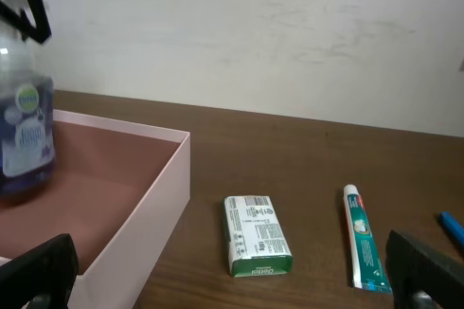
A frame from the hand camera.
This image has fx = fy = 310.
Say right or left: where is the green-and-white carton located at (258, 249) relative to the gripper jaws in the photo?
right
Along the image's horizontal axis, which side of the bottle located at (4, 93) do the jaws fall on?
right
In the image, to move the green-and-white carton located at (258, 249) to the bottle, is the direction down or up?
up
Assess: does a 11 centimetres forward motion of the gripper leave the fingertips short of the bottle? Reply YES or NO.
YES
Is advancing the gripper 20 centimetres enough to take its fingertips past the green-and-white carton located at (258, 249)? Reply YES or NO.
YES
